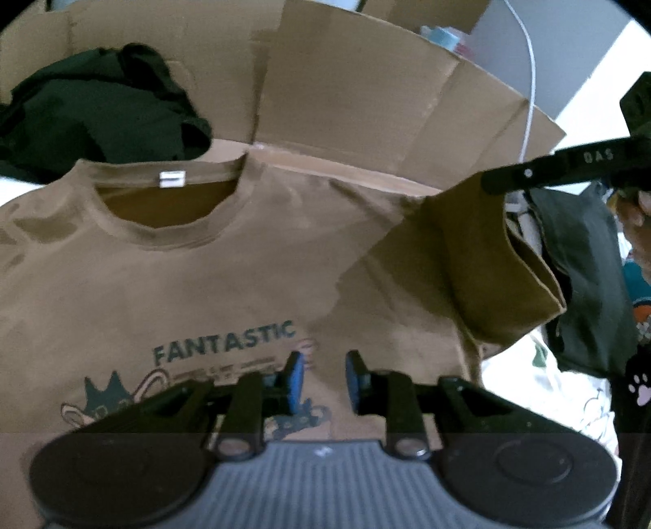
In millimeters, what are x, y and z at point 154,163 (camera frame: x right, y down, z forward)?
(-171, -123, 251)

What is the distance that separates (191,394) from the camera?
0.083 m

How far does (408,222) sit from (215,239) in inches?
8.33

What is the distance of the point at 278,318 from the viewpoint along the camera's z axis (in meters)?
0.241

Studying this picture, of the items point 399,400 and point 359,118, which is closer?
point 399,400

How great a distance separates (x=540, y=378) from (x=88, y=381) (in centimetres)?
48.8

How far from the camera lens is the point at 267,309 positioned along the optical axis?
24.2cm

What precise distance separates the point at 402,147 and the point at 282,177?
0.595ft

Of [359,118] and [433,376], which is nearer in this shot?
[433,376]

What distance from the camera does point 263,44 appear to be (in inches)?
9.85

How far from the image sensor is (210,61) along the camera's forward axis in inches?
10.34

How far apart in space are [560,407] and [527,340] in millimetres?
121

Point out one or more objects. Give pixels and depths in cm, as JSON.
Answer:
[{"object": "white neck label", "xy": [172, 178], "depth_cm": 26.2}, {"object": "cardboard", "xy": [366, 94], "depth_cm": 31.0}, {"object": "brown T-shirt", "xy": [228, 265], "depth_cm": 24.8}]

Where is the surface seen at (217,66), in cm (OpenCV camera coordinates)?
(-12.5, -25.6, 26.9)

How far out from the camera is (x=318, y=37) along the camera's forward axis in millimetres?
246

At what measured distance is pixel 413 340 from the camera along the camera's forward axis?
265mm

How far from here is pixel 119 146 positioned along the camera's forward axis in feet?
0.744

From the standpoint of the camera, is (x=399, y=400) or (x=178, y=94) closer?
(x=399, y=400)
